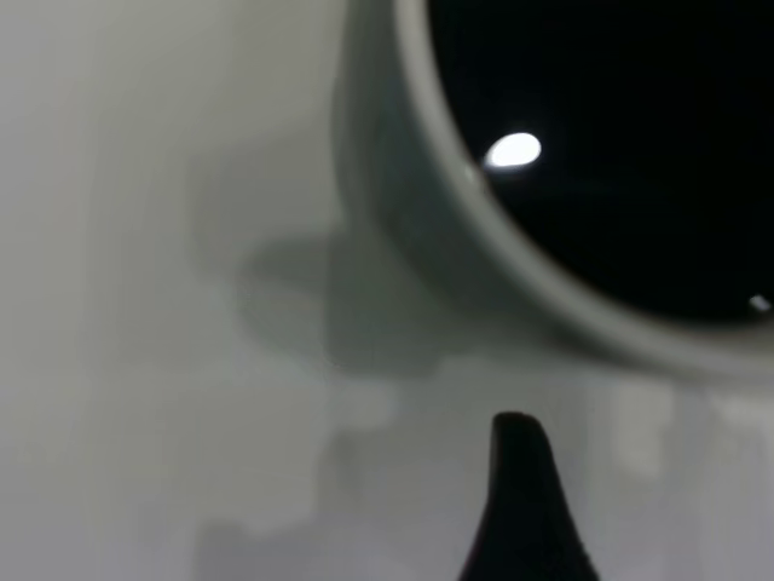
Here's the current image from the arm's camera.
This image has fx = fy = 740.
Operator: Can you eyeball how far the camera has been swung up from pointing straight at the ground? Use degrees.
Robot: 3
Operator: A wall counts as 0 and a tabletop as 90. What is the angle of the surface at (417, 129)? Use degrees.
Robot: 81
